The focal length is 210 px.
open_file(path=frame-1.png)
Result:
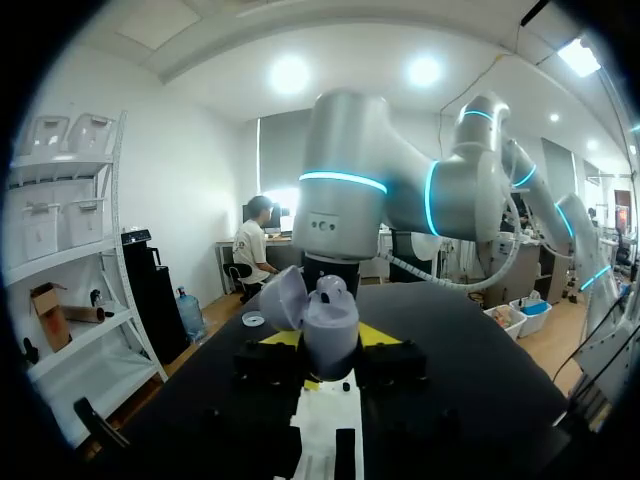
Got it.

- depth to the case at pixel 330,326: 8.2 centimetres
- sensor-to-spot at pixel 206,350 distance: 35.4 centimetres
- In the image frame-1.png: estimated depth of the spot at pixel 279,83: 178.7 centimetres
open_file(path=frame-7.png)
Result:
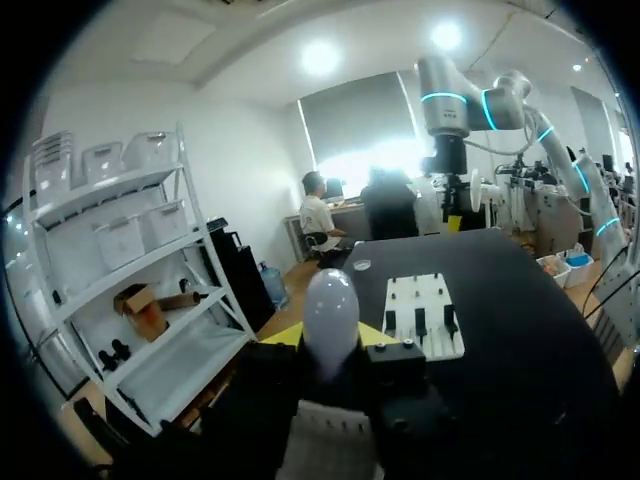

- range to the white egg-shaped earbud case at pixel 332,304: 8.3 centimetres
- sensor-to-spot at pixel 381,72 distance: 213.4 centimetres
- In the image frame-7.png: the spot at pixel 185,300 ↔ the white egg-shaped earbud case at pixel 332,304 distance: 134.7 centimetres
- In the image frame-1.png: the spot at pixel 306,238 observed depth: 20.0 centimetres
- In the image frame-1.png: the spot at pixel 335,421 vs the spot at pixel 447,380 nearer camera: the spot at pixel 335,421
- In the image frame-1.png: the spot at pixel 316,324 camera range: 8.3 centimetres
